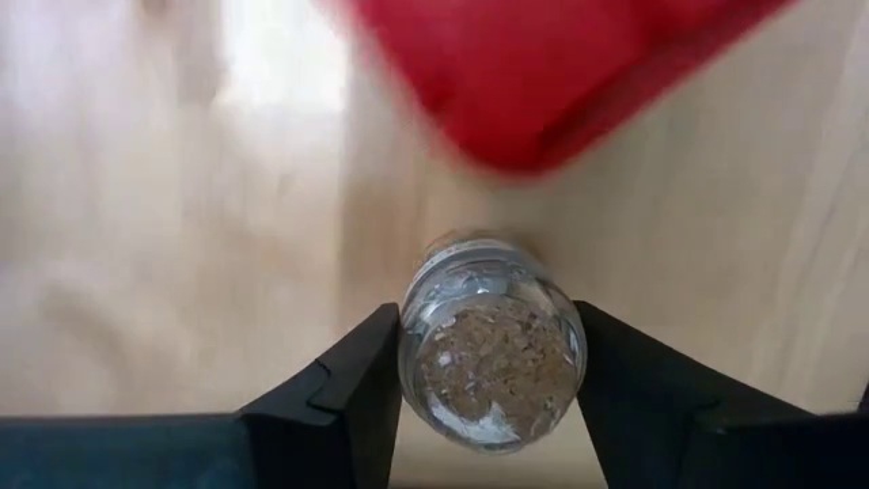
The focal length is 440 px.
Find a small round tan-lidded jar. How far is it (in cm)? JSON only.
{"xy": [493, 338], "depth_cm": 8.0}
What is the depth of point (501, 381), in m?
0.080
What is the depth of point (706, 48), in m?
0.120
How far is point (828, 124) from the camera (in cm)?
12.7
